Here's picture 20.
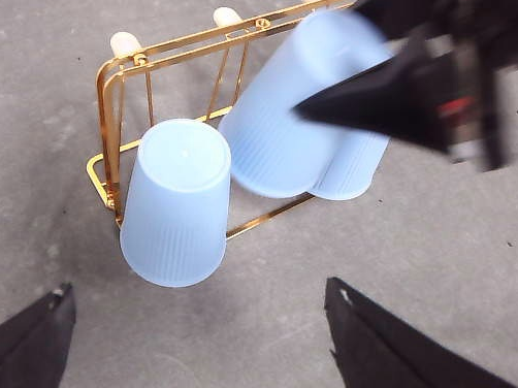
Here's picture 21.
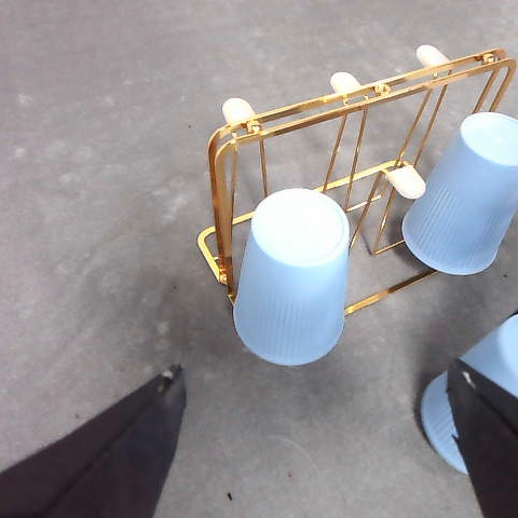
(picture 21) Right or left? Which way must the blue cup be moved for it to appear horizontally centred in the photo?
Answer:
left
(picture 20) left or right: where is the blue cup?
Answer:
left
